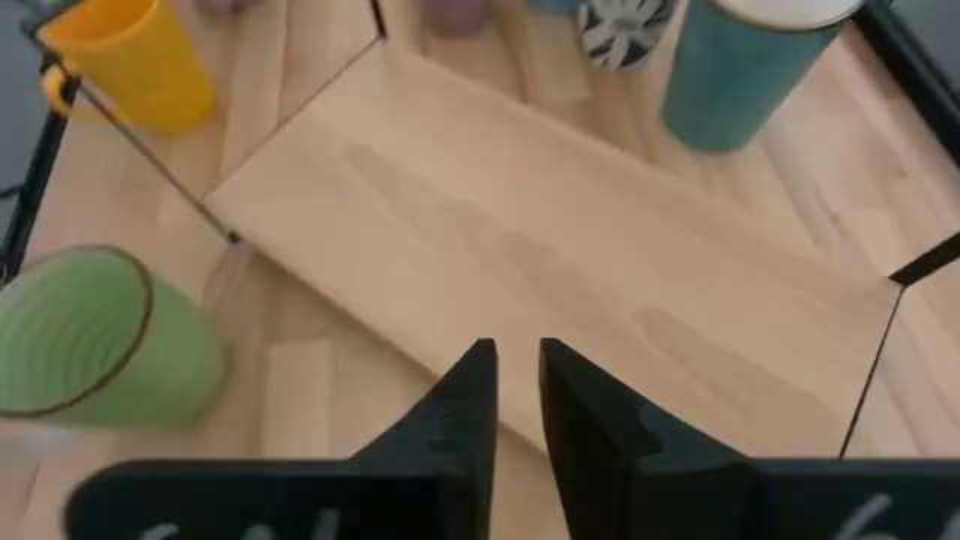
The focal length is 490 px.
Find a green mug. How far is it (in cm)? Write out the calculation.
Position in the image: (111, 351)
Edges: (111, 248), (111, 426)
Apparent size = 426 - 248 = 178 px
Physical size ≈ 8.9 cm
Depth = focal length · physical size / apparent size = 490 · 8.9 / 178 = 24.5 cm
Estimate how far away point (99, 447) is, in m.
0.300
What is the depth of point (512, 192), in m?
0.324
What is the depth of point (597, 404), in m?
0.073
